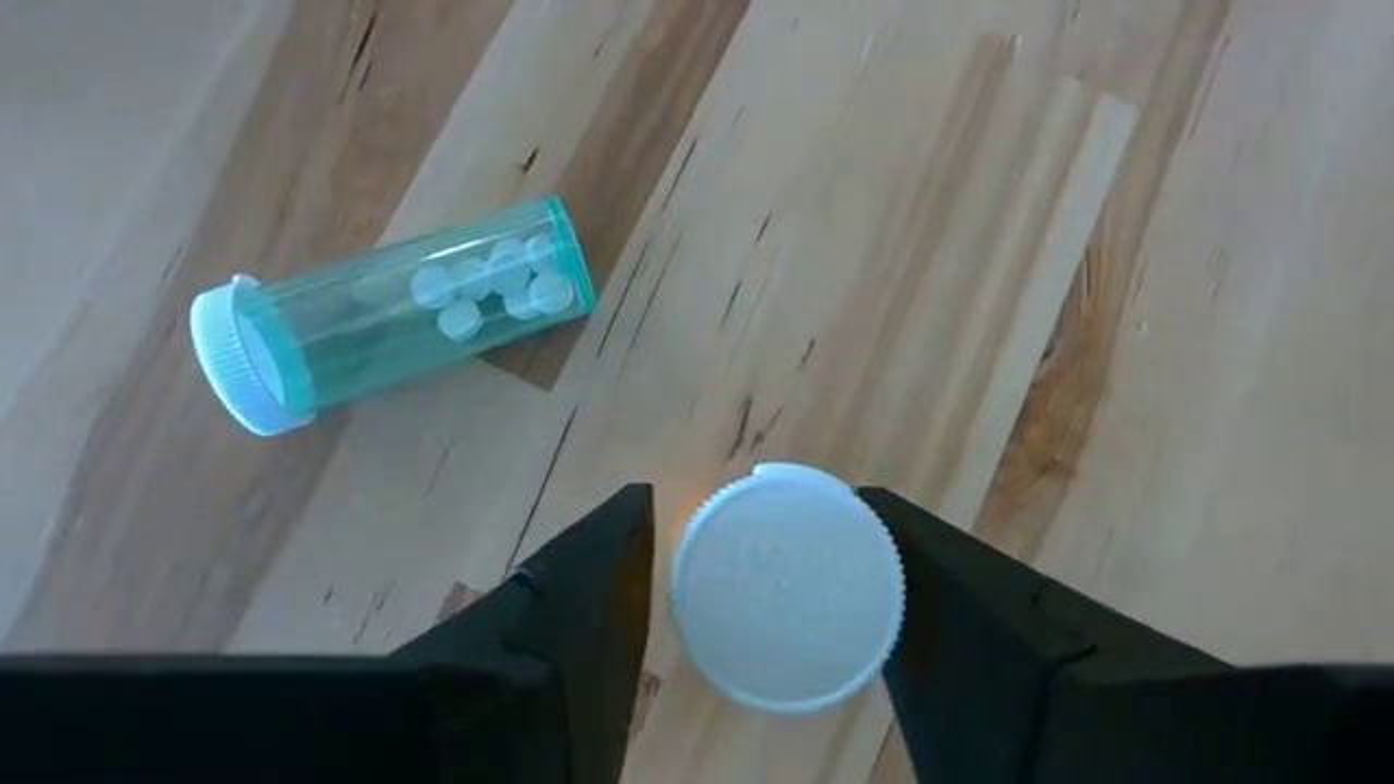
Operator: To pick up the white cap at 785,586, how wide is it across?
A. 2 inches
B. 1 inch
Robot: B
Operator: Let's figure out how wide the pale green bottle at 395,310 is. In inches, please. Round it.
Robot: 1 inch
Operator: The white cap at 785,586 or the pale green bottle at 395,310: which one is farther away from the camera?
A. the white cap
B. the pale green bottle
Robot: B
